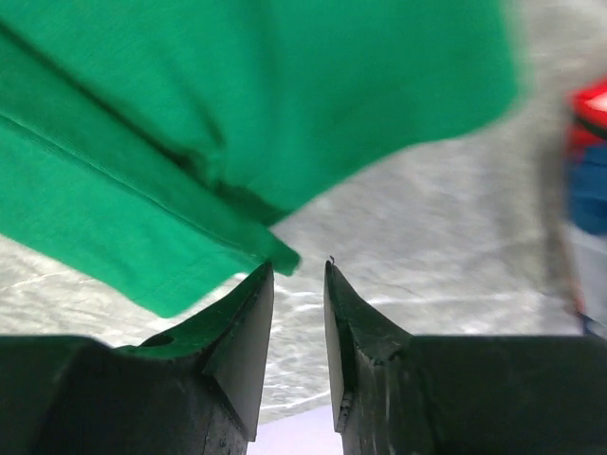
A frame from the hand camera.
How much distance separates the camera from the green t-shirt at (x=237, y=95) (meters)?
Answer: Around 0.125 meters.
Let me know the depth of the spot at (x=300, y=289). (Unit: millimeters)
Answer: Around 217 millimeters.
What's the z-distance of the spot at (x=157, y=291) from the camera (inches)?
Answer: Around 7.7 inches.
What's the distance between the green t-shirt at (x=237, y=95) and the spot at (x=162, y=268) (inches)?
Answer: Around 3.9 inches.
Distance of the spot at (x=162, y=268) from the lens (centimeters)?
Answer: Around 18.3 centimeters.
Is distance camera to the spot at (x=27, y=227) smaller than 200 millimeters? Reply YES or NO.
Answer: YES.
